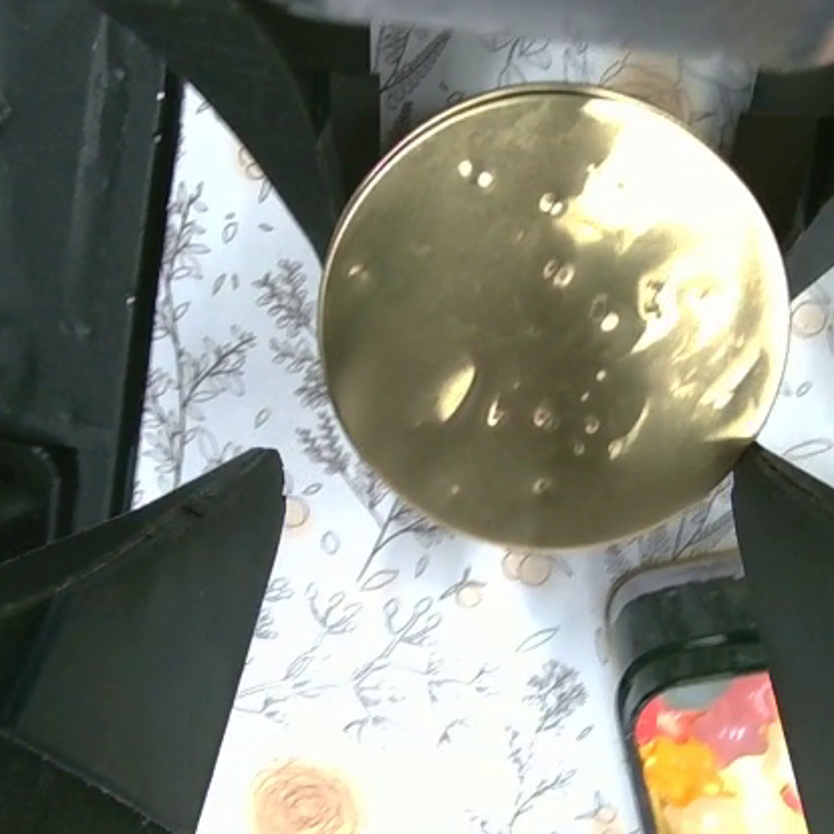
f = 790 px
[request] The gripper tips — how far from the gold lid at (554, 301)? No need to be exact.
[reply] 3 cm
